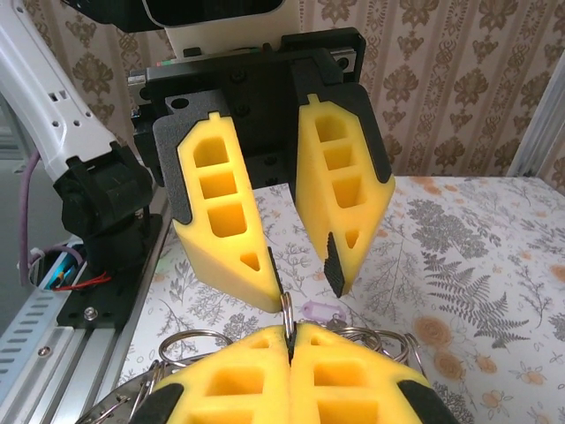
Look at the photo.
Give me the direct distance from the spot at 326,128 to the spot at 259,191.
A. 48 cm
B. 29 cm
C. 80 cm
A.
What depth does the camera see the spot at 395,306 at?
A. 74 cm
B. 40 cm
B.
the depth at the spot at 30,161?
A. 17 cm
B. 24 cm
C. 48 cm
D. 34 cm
D.
